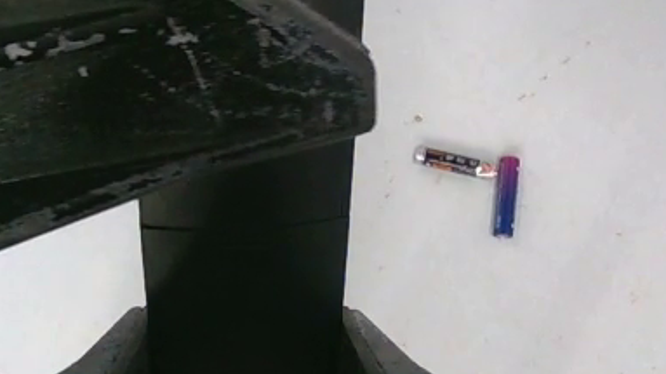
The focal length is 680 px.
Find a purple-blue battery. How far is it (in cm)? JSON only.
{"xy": [510, 164], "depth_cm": 35.6}
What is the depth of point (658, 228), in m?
0.342
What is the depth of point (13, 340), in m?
0.407
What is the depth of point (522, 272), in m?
0.353
